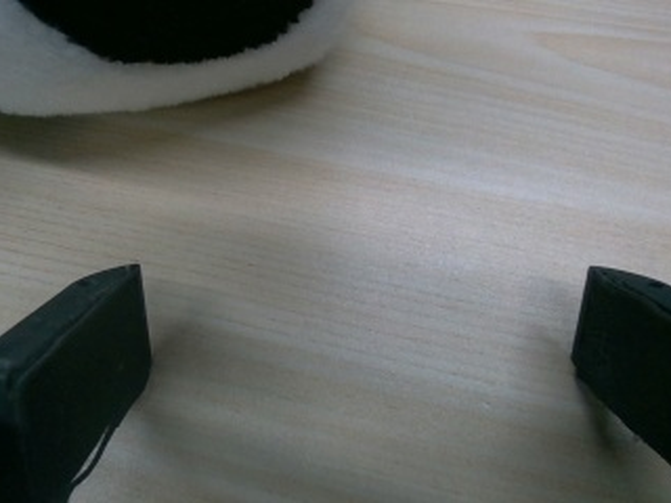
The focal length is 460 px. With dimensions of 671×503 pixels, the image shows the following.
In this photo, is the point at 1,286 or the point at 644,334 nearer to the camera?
the point at 644,334

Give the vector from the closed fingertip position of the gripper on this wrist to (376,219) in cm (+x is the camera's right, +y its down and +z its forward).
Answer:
(0.5, -1.5, 0.3)

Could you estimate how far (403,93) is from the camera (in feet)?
0.45

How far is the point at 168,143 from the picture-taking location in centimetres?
12.4

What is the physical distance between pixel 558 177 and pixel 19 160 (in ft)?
0.48

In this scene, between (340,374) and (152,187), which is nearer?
(340,374)

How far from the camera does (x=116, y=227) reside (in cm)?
11.2

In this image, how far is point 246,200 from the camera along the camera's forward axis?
116 mm

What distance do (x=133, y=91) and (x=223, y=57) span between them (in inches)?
0.78

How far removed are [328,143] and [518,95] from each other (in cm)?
6.0

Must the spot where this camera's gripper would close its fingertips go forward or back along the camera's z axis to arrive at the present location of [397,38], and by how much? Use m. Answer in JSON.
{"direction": "forward", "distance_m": 0.034}

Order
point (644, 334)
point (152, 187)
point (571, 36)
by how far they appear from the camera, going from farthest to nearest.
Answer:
1. point (571, 36)
2. point (152, 187)
3. point (644, 334)

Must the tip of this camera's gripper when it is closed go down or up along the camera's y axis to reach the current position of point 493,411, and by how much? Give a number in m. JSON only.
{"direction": "down", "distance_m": 0.027}

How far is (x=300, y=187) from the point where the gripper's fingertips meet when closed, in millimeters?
28

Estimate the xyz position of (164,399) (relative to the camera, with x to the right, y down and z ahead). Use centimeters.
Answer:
(-3.6, 3.1, 9.3)

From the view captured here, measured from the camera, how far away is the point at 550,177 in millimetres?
123

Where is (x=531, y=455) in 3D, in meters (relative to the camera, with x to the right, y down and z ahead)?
(0.039, 0.040, 0.091)

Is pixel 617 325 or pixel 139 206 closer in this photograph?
pixel 617 325

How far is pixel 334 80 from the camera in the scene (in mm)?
137

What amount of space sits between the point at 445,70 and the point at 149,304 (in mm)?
109

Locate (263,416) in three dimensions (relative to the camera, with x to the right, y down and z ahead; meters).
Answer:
(-0.015, 0.034, 0.093)

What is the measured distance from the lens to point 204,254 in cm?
10.9

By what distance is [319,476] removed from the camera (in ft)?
0.29

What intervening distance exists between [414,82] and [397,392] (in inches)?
3.59

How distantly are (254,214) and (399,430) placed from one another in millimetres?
61

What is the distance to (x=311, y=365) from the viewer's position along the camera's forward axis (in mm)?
98

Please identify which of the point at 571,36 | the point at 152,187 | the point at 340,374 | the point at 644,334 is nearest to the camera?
the point at 644,334
